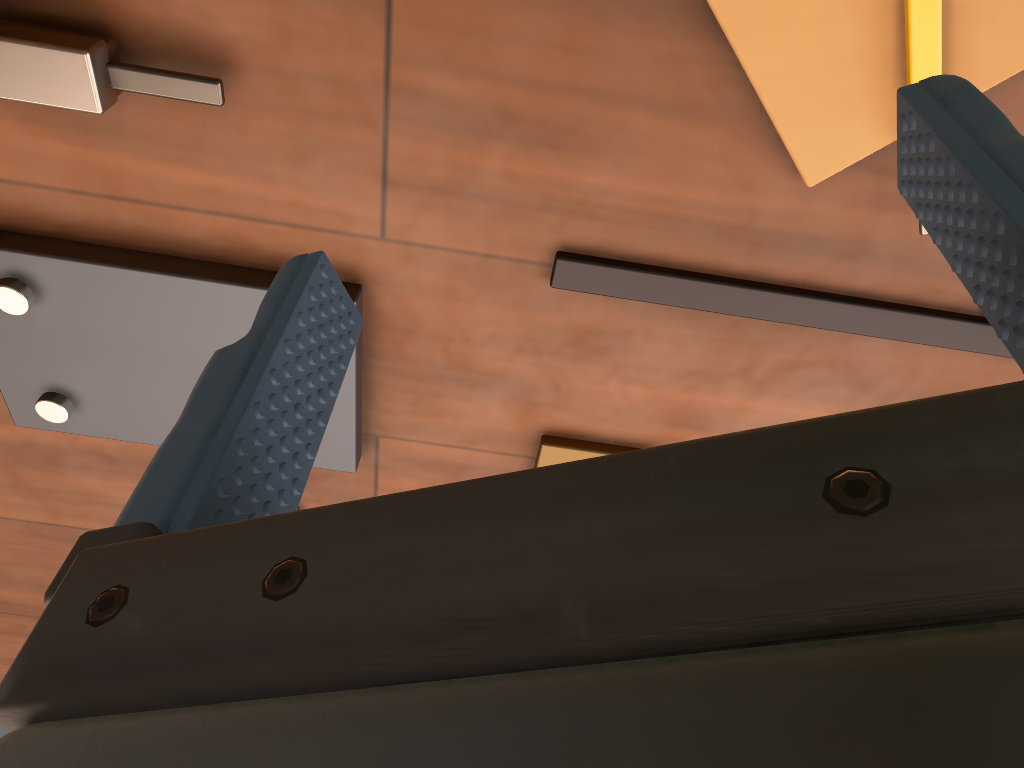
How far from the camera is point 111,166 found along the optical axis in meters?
0.373

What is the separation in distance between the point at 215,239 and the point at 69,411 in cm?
15.9

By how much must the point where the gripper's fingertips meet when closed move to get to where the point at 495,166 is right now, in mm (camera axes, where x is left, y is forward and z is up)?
(24, 212, 72)

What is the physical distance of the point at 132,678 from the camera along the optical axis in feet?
0.221

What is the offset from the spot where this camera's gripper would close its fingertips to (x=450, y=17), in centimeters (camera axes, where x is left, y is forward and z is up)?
(4.2, 16.8, 12.3)

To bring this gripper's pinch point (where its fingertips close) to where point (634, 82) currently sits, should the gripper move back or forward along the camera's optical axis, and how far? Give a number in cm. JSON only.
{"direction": "forward", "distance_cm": 18.1}

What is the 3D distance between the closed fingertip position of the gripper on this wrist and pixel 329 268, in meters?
0.056

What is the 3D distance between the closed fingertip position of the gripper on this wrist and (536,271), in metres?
0.251

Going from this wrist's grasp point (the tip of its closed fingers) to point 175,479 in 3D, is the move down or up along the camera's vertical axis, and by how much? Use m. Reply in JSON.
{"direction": "down", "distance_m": 0.047}

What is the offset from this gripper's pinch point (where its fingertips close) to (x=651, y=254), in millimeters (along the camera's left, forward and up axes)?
(-56, 238, 34)

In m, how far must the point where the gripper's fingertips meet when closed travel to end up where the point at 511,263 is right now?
0.250

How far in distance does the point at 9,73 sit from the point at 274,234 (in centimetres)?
12.8

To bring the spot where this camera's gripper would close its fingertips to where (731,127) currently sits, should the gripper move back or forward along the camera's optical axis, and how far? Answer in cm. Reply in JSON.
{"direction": "forward", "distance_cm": 19.2}

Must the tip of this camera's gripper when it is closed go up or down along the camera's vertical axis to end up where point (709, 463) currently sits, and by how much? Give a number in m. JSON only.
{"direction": "down", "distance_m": 0.039}

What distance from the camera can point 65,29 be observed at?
0.330m

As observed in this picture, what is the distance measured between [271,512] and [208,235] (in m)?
0.318

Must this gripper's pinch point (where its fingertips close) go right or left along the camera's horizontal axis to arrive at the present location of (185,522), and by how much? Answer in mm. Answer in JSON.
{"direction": "left", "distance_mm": 61}

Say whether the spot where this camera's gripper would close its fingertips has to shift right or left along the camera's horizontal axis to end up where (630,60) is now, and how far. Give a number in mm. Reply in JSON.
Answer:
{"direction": "right", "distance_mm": 35}

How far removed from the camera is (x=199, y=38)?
32.9 centimetres

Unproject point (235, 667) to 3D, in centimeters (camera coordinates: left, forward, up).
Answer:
(2.4, 6.4, -2.4)
